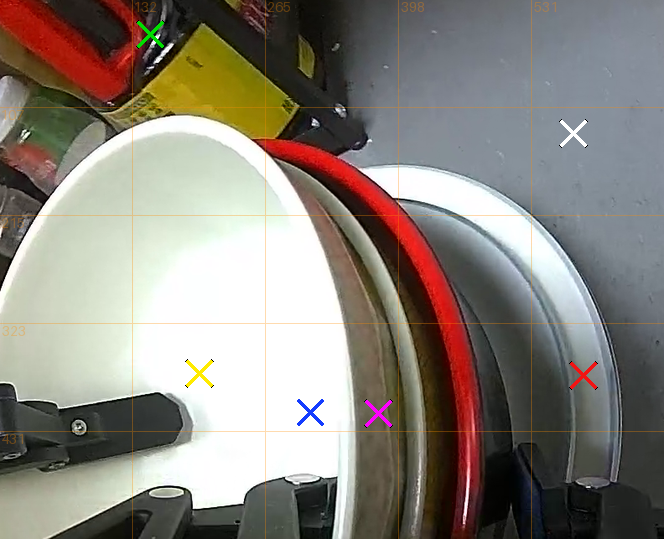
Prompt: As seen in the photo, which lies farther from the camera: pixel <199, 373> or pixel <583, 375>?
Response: pixel <199, 373>

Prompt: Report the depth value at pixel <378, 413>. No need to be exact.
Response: 4 inches

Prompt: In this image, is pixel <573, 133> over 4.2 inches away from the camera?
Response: yes

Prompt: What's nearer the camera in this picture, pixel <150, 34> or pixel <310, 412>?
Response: pixel <310, 412>

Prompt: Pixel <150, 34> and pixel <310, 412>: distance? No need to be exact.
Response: 7 inches

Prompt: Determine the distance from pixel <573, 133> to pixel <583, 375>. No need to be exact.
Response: 4 inches

